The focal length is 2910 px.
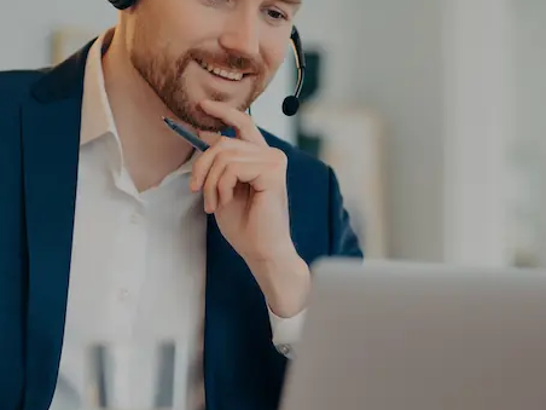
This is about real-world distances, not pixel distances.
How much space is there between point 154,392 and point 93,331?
147 cm

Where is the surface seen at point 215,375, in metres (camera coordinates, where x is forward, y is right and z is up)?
(3.20, -0.06, -0.19)

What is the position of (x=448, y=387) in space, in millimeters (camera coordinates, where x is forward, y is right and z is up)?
(1832, 111, -115)

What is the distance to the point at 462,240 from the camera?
256 inches

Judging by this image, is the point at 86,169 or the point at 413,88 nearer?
the point at 86,169

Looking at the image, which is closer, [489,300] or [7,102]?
[489,300]

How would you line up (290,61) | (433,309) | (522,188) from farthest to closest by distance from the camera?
1. (522,188)
2. (290,61)
3. (433,309)

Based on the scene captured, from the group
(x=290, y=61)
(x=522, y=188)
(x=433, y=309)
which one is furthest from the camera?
(x=522, y=188)

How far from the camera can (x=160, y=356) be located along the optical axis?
1781mm

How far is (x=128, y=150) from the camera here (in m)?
3.47

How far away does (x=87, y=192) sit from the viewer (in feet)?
11.2

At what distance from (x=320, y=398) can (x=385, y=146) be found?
4939 mm

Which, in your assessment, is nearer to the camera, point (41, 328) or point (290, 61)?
point (41, 328)

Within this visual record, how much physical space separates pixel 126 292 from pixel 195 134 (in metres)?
0.20

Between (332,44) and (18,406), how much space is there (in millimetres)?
3799

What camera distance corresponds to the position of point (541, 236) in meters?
7.16

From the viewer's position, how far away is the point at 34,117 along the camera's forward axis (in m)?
3.33

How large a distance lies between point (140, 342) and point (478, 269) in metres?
0.22

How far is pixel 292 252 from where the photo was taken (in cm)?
313

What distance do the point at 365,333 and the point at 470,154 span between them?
4.83 metres

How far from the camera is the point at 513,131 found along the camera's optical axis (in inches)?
287

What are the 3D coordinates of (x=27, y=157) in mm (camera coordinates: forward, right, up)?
(3281, -277, 53)

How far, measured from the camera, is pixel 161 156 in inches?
136
